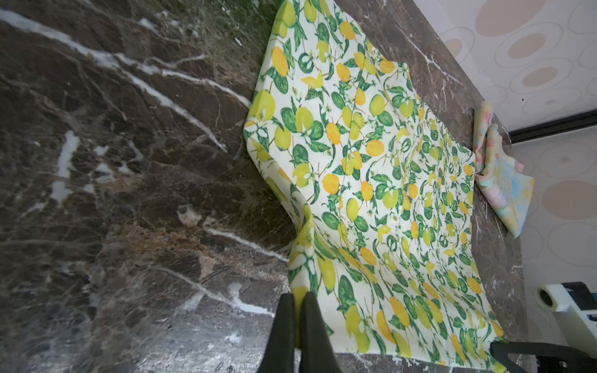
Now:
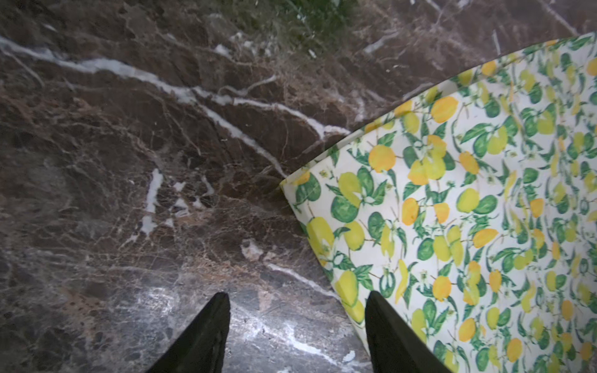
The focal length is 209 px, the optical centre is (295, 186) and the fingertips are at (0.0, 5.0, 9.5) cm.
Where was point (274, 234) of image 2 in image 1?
[212, 199]
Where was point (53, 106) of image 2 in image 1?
out of view
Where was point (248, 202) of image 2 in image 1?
[183, 168]
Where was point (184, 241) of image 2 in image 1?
[109, 208]
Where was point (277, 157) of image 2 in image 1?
[210, 127]
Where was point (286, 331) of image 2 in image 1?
[231, 294]
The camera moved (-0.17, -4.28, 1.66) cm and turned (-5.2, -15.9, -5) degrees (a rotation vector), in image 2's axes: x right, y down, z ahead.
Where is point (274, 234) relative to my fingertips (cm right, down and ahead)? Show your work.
In image 1: (212, 199)
Lens distortion: small
Without the rotation = (212, 199) rotated by (5.2, 15.9, 5) degrees = (274, 175)
Parallax in y = 175 - 234 = -59 px
Pixels from centre = 175 - 186 = -11 px
Depth = (focal length × move down - pixels from centre × move ahead) / parallax = (209 × (-4.28) - (-11) × 1.66) / (-59) = (-894.52 - (-18.26)) / (-59) = -876.26 / (-59) = 14.9 cm
Right of the camera ≈ -1.5 cm
Down from the camera ≈ 3.2 cm
Offset = (right, down, depth) - fingertips = (-1.5, 3.2, 14.9) - (0.0, 5.0, 9.5) = (-1.5, -1.8, 5.4) cm
Between the fingers? no
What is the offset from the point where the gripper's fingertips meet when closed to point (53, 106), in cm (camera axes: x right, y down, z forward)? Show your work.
In image 1: out of view, so can't triangulate
Depth by eye ≈ 12.1 cm
Right of the camera ≈ -14.1 cm
Down from the camera ≈ -4.3 cm
Offset = (right, down, depth) - fingertips = (-14.1, -4.3, 12.1) - (0.0, 5.0, 9.5) = (-14.1, -9.3, 2.6) cm
Between the fingers? no
